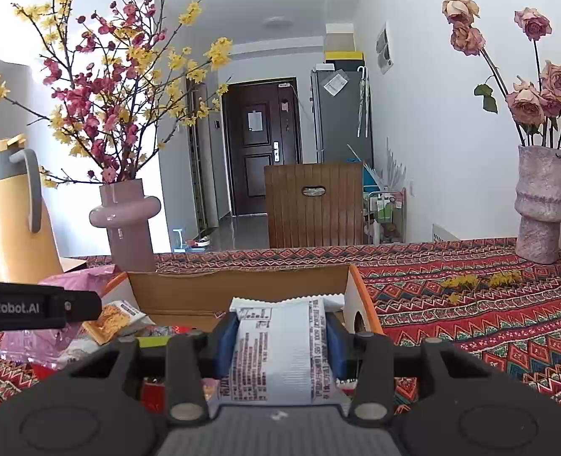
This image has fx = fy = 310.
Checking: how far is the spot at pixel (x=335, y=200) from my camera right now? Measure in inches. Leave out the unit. 47.4
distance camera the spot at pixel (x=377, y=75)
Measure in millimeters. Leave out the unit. 2401
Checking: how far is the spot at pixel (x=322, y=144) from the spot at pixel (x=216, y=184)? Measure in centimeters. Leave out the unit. 176.4
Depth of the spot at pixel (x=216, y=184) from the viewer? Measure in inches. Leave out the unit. 165.5
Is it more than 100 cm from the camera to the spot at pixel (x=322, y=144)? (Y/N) Y
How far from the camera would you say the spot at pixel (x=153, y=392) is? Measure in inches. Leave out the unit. 7.4
